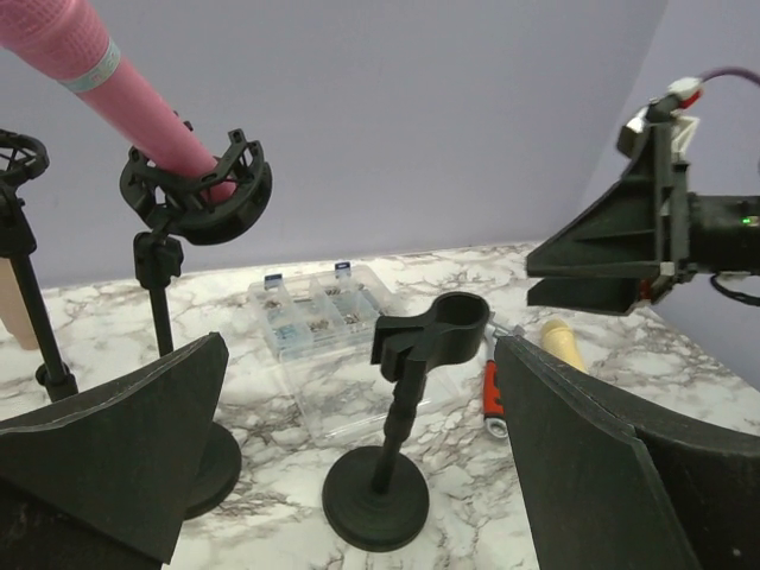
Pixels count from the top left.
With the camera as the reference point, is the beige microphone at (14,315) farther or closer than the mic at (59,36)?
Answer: farther
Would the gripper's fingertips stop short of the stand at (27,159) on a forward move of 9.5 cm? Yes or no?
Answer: yes
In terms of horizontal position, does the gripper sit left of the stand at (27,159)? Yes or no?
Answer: no
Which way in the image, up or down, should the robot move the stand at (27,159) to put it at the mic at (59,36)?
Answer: up
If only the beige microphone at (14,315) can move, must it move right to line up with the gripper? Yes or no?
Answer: yes
